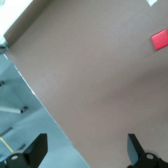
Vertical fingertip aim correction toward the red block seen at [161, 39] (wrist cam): Up
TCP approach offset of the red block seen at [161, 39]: 29.1 centimetres
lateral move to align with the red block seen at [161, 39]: 22.0 centimetres to the right
